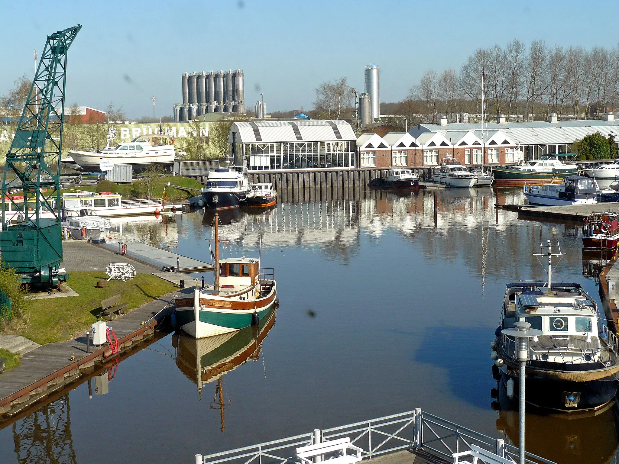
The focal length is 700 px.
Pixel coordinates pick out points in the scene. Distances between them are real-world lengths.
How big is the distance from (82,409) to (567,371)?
1325cm

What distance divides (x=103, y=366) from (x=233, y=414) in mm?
5821

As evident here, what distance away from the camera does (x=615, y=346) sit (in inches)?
758

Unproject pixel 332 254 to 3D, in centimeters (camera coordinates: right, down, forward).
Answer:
(145, 139, 4403)

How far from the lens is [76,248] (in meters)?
41.4

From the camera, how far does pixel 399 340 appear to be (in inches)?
1005

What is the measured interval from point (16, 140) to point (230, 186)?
3822cm

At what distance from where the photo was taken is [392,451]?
15.3 m

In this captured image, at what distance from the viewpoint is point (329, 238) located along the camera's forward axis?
167ft

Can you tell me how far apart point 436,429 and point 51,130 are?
1408 inches

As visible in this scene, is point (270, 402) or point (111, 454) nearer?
point (111, 454)

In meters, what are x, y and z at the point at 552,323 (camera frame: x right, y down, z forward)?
(6.85, 2.60, 19.86)

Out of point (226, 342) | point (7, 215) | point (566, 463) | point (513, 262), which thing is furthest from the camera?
point (7, 215)

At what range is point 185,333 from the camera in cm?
2684

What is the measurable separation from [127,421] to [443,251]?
28.4 m

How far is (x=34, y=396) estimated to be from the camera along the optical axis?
65.4 ft

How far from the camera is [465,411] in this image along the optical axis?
63.5 feet

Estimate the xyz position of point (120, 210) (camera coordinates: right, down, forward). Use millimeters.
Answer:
(-16601, -1921, 61688)

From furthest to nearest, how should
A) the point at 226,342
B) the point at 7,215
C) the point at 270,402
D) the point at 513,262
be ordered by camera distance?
the point at 7,215
the point at 513,262
the point at 226,342
the point at 270,402

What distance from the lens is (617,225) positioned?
143 feet

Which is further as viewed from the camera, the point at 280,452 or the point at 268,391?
the point at 268,391

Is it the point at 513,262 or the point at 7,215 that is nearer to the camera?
the point at 513,262

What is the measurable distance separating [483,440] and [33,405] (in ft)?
40.1
